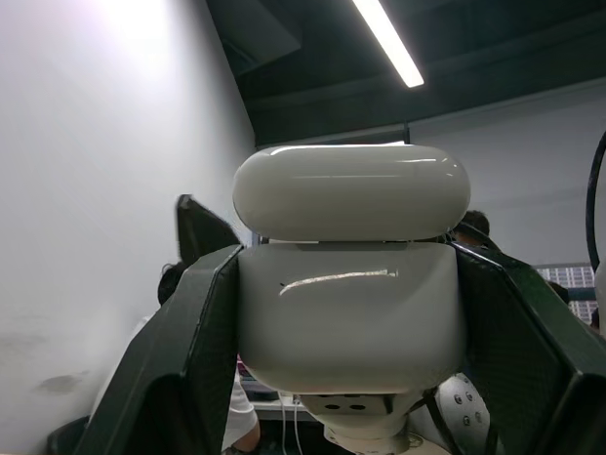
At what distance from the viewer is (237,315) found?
0.089m

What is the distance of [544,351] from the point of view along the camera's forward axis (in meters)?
0.061

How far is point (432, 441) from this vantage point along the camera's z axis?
210 mm

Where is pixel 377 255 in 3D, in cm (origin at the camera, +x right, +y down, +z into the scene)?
(1.7, 0.6, 8.8)

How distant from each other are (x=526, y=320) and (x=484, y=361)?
0.059ft

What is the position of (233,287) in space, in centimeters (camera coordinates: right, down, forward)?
(-1.6, 1.4, 8.9)

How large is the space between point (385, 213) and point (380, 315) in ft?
0.073

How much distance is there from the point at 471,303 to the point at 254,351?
0.164 ft

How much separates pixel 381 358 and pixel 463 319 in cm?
2.1

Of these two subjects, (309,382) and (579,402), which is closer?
(579,402)

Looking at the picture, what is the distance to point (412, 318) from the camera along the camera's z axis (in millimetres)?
82

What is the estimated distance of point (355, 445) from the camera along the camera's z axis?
0.655 ft

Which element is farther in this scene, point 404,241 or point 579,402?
point 404,241

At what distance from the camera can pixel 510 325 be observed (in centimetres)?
6.9

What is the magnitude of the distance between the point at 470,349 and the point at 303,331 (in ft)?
0.124

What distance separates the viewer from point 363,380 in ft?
0.266

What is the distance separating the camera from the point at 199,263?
0.292ft

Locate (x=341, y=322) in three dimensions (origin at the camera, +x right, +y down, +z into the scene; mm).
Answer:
(8, 21, 83)

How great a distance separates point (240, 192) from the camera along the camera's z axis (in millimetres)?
87

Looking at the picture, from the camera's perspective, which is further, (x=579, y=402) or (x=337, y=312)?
(x=337, y=312)

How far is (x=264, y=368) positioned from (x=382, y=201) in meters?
0.045
